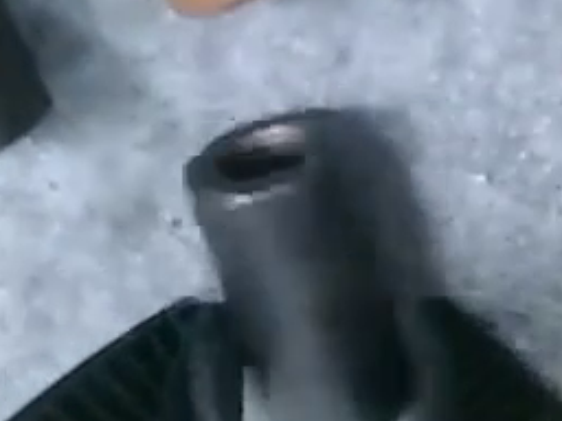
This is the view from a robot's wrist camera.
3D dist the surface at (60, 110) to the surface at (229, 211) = 22 millimetres
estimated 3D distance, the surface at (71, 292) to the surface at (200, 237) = 17 millimetres
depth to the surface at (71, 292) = 118 millimetres
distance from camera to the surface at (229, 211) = 102 millimetres
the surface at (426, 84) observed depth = 102 millimetres
